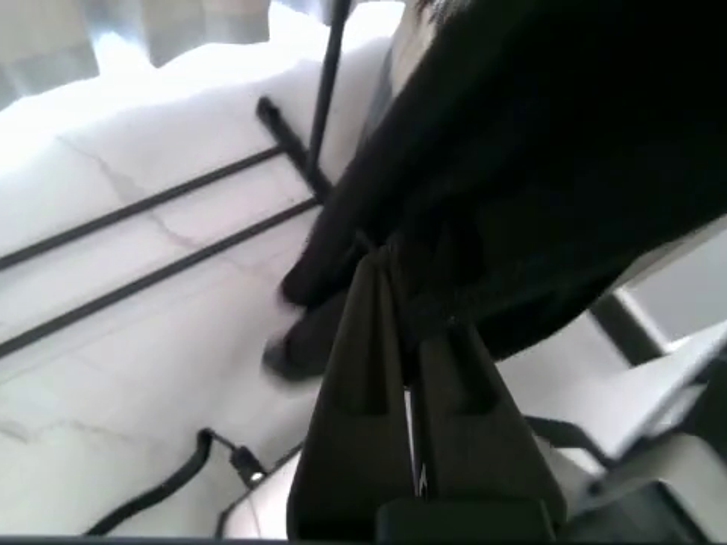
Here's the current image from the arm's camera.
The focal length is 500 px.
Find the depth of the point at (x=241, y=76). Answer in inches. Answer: From the viewpoint of this photo, the point at (x=241, y=76) is 42.2 in away.
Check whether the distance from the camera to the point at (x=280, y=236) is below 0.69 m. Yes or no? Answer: no
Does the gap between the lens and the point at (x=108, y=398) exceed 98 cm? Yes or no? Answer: no
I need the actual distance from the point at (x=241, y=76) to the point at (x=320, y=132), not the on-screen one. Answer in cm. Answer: The Euclidean distance from the point at (x=241, y=76) to the point at (x=320, y=132) measures 33.2 cm.
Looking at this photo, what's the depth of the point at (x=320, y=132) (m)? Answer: Measured from the camera, the point at (x=320, y=132) is 0.870 m away.
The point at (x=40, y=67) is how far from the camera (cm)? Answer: The camera is separated from the point at (x=40, y=67) by 94.1 cm.
